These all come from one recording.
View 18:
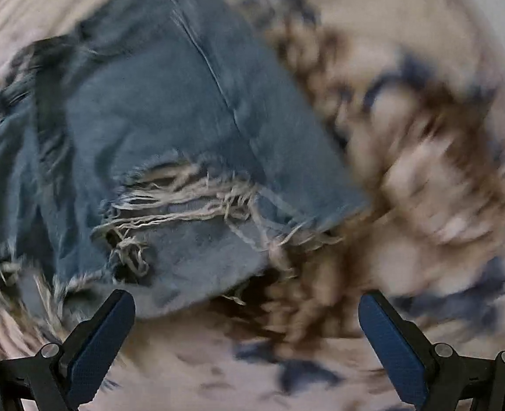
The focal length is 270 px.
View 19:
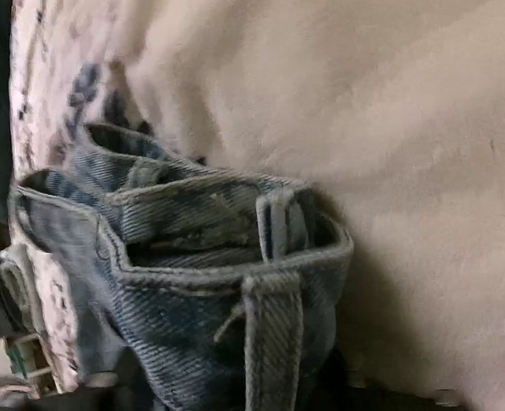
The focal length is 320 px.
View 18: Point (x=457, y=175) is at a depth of 15.3 cm.
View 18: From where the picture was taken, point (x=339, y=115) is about 16.3 cm away.
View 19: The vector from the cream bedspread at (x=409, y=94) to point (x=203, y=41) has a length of 8.5 cm.
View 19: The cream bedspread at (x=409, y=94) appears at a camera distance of 6.9 cm.
